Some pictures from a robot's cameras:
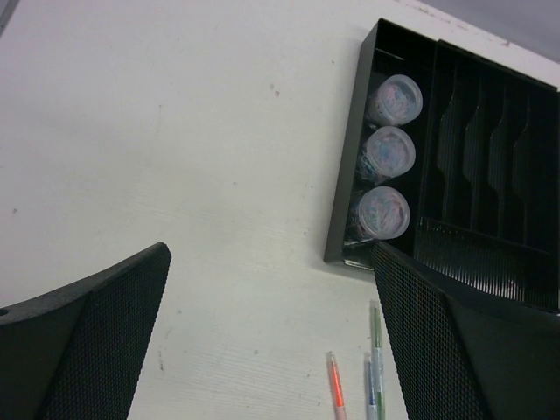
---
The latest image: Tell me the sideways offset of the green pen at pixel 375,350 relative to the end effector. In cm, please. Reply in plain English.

11.3 centimeters right to line up with the green pen at pixel 375,350.

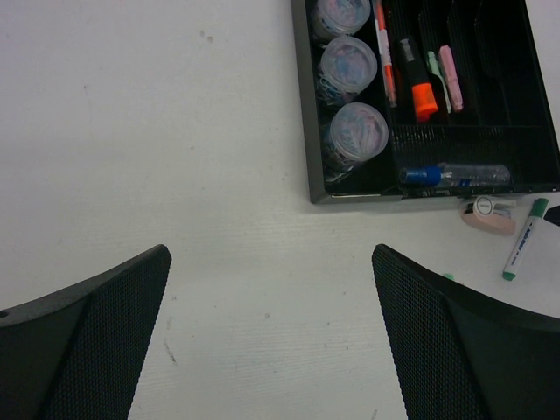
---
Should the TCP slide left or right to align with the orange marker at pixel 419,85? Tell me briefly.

Right, judging by the image.

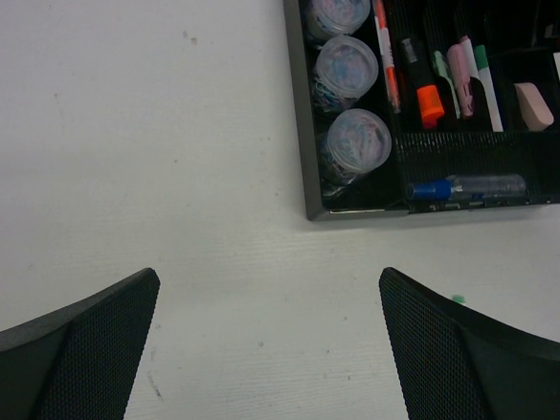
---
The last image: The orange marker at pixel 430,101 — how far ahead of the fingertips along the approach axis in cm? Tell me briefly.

Estimated 27.6 centimeters.

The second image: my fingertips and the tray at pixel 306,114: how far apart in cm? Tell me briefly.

About 26.0 centimeters from the tray at pixel 306,114.

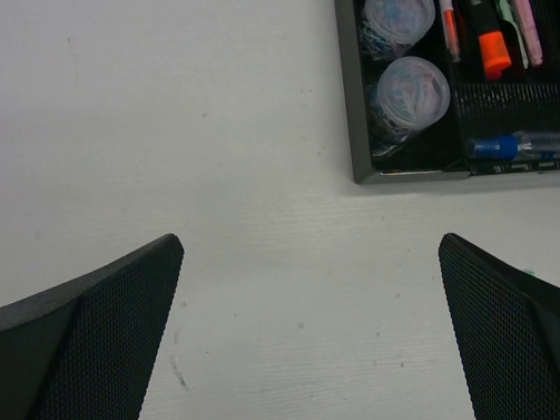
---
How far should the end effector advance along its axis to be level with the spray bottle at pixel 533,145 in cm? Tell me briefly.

21.2 centimeters forward.

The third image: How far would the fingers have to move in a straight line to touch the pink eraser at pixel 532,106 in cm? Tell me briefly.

About 41.7 centimeters.

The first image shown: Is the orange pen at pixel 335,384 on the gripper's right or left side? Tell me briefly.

Confirmed: right.

